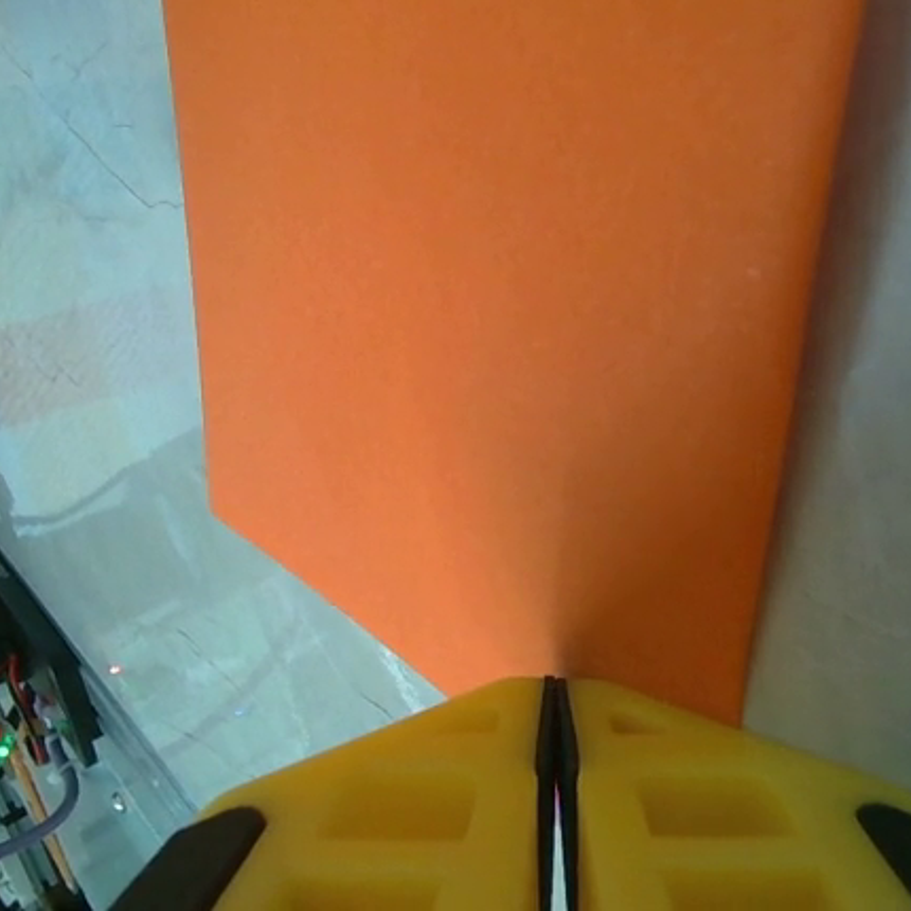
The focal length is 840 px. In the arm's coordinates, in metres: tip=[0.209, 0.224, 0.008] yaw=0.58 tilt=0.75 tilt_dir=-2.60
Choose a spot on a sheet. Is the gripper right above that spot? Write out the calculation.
Sheet: at (515, 276)
Where the gripper would land: (570, 710)
Gap right in the image ≈ -0.005 m
Gap up in the image ≈ 0.050 m
Image right, in the arm's axes = (cos(yaw), sin(yaw)) = (cos(0.58), sin(0.58)) = (0.836, 0.548)
Image up, in the arm's axes = (-sin(yaw), cos(yaw)) = (-0.548, 0.836)
Move = gap right × image right + gap up × image up = -0.005 × (0.836, 0.548) + 0.050 × (-0.548, 0.836) = (-0.032, 0.039) m
New position = tip + move = (0.209, 0.224) + (-0.032, 0.039) = (0.177, 0.263) m
Distance to move = √((-0.032)² + 0.039²) = 0.050 m
Lined up (within 0.02 m)? 0.050 ≥ 0.02, so no
